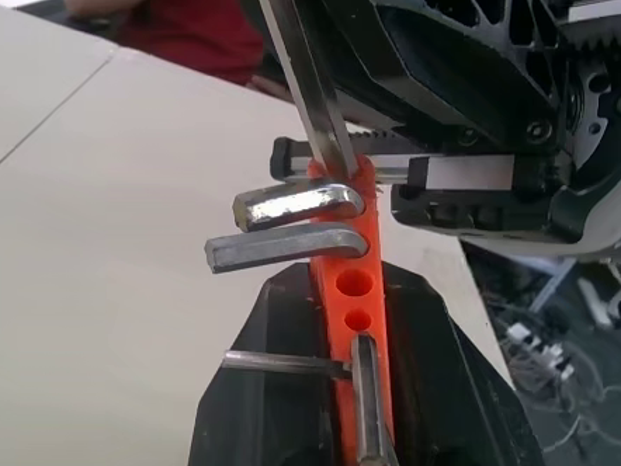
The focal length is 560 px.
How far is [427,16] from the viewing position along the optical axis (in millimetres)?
69

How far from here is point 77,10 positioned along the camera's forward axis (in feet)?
2.88

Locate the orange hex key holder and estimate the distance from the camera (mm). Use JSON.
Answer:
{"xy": [357, 305], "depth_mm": 69}

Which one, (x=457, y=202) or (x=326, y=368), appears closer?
(x=326, y=368)

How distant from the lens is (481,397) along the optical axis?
0.207 feet

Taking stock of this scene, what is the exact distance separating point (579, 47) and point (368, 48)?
50 mm

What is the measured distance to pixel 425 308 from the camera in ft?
0.25

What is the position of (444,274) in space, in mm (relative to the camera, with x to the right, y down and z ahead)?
(112, 35, 471)

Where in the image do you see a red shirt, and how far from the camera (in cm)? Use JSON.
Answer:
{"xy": [190, 20], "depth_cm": 88.3}

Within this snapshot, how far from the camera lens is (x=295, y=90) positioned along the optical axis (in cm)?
6.9

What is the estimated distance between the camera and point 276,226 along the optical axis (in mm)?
70

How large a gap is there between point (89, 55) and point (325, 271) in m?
0.60

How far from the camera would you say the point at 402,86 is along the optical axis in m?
0.08

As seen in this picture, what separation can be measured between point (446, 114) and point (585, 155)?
1.67 inches

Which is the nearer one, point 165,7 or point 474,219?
point 474,219

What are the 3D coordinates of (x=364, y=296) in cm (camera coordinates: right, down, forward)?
(0.7, 0.8, 7.0)

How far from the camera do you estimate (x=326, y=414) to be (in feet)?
0.20

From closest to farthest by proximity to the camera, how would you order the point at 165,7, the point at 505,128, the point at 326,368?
the point at 326,368, the point at 505,128, the point at 165,7

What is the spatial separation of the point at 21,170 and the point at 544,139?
0.37 metres
